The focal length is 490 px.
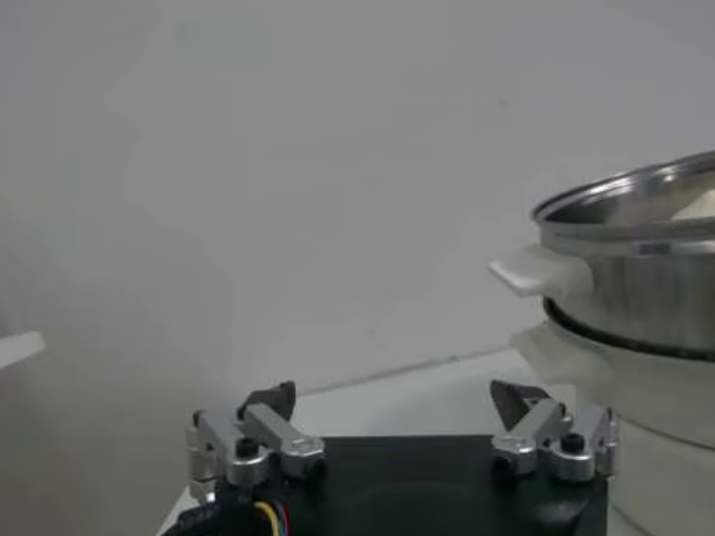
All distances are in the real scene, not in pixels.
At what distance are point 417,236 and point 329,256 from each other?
0.123 meters

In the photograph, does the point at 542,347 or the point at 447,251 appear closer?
the point at 542,347

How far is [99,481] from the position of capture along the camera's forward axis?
2.518 feet

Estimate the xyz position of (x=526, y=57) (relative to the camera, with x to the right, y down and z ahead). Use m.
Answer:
(0.211, -0.263, 0.609)

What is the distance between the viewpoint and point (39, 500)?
78.1cm

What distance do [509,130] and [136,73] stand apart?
48.5 cm

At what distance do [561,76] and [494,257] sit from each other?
243 millimetres

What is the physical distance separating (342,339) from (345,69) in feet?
1.183

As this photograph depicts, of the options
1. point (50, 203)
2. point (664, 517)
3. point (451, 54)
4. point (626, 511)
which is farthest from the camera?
point (50, 203)

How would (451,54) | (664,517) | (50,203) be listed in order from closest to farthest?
(664,517), (451,54), (50,203)

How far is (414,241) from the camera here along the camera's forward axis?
0.665 meters

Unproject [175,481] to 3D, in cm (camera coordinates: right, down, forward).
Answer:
(-28.3, 33.2, 76.1)

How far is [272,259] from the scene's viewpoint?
679mm

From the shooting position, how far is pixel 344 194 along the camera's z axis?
0.657 metres

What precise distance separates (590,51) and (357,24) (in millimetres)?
292

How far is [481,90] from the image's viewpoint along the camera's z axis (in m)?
0.620

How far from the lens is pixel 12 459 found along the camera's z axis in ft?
2.516

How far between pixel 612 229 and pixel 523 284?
0.201 ft

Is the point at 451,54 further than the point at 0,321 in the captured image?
No

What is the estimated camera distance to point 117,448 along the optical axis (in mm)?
754

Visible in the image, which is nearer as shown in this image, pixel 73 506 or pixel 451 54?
pixel 451 54

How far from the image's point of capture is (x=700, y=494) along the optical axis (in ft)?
0.872

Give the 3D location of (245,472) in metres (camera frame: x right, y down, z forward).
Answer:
(-0.035, 0.064, 0.152)
